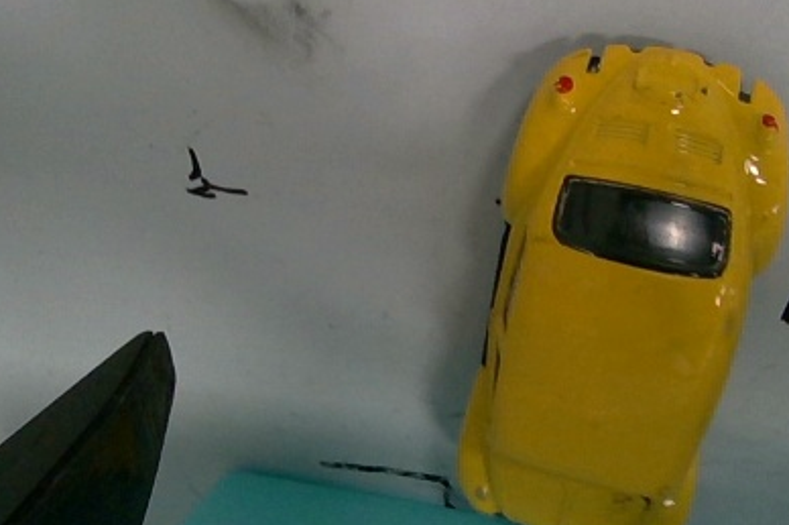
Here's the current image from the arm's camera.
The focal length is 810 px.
Prompt: How far must the jaws travel forward to reach the level of the toy at column 649, row 173 in centimeters? Tell me briefly.
Response: Estimated 3.0 cm.

Prompt: How far does the toy at column 649, row 173 sit to either side of the jaws in centimeters? Tell me briefly.
Response: 2.8 cm to the right.

